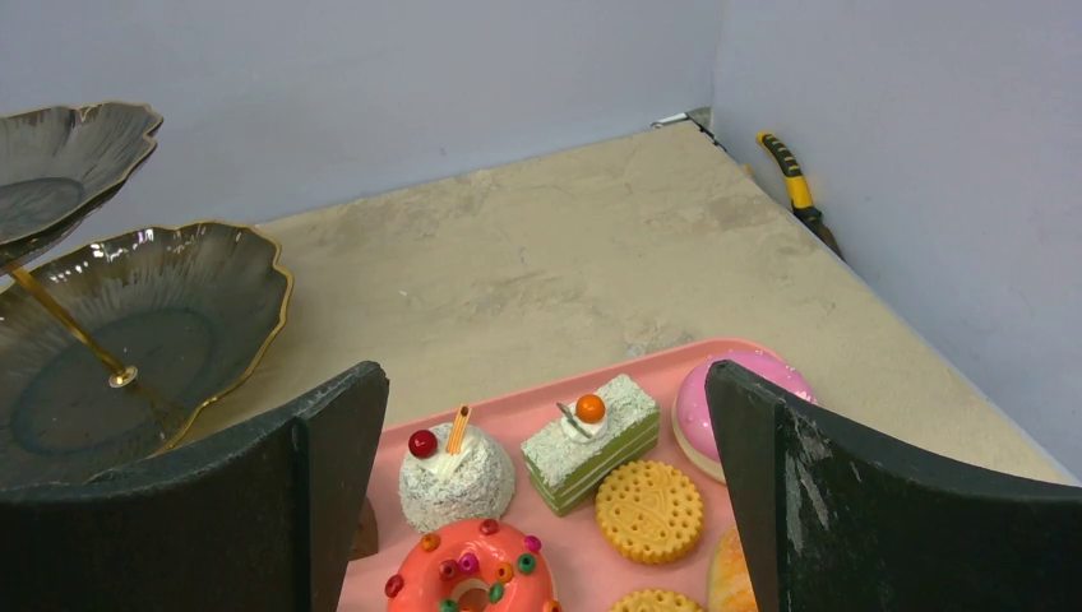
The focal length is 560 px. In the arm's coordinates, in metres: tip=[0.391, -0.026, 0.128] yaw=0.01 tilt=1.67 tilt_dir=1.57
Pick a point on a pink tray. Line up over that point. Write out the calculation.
Pink tray: pixel (512, 415)
Spot straight below the gripper: (580, 559)
Offset right in the picture: about -0.034 m
Offset up in the picture: about 0.078 m
Picture right, in the arm's axes = (cos(yaw), sin(yaw)) = (cos(0.01), sin(0.01)) = (1.000, 0.010)
Picture up, in the arm's axes = (-sin(yaw), cos(yaw)) = (-0.010, 1.000)
Move = offset right * picture right + offset up * picture up = -0.034 * (1.000, 0.010) + 0.078 * (-0.010, 1.000) = (-0.035, 0.078) m
New position = tip + move = (0.391, -0.026) + (-0.035, 0.078) = (0.356, 0.052) m
Distance to move = sqrt((-0.035)^2 + 0.078^2) = 0.085 m
Lined up before the move (within 0.02 m)? 0.085 >= 0.02, so no
